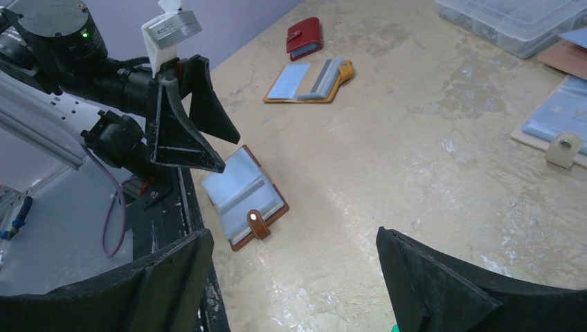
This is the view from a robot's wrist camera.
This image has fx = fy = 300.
[request] Which has the larger depth value, the surface at (61, 30) or the surface at (238, 280)?
[reply] the surface at (238, 280)
[request] What's the z-distance of the surface at (56, 73) from the camera in inches?
[reply] 12.5 in
[request] The surface at (564, 230) and the surface at (241, 252): which one is nearer to the camera?
[reply] the surface at (564, 230)
[request] Camera distance of the surface at (464, 34) in inches?
[reply] 18.5 in
[request] Let me know the depth of the surface at (129, 259). I need it in inches.
[reply] 20.6 in
